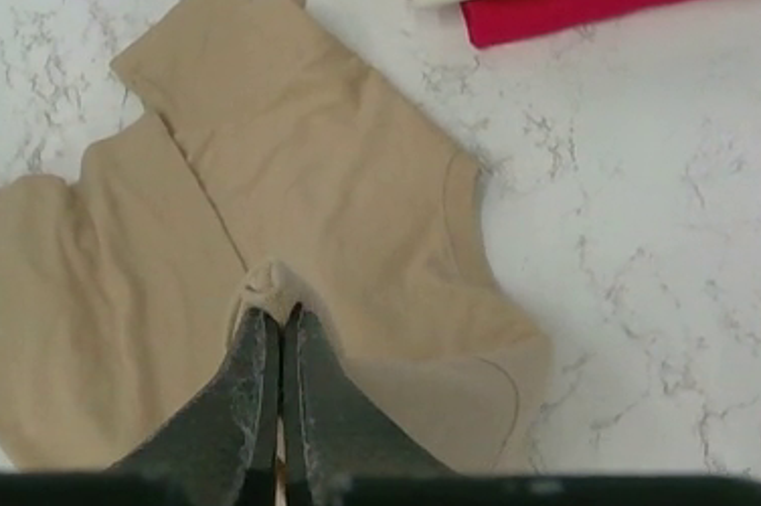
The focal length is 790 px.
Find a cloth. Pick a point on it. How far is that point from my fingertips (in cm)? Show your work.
Where the fingertips would meet: pixel (283, 329), depth ≈ 14.9 cm
Cloth: pixel (318, 177), depth ≈ 52.7 cm
Forward = object depth − fingertip depth = 52.7 − 14.9 = 37.8 cm
Right of the fingertips ≈ 1.8 cm
Down from the fingertips ≈ -4.8 cm
Total distance = √(forward² + right² + down²) = √(37.8² + 1.8² + (-4.8)²) = 38.1 cm
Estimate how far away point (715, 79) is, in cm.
47.6
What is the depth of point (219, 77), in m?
0.59
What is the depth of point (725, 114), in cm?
46.3
